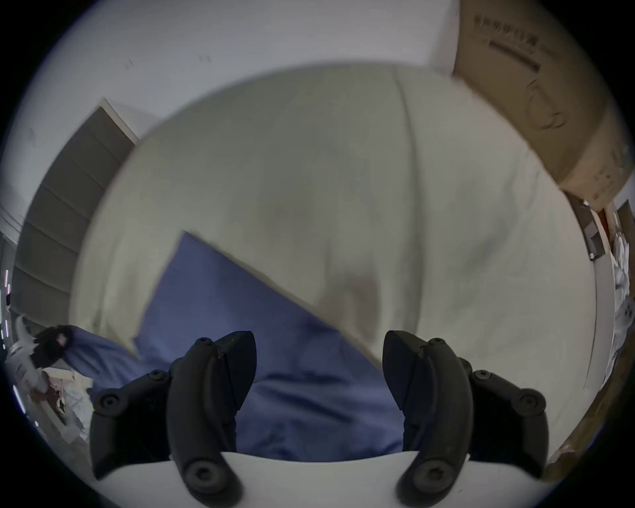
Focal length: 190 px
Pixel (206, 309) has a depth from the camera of 14.4cm.
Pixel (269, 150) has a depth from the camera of 19.9cm.
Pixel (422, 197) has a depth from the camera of 14.6cm.
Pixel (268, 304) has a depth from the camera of 13.6cm.
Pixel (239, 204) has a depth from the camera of 17.5cm.
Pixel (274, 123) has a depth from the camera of 22.3cm.
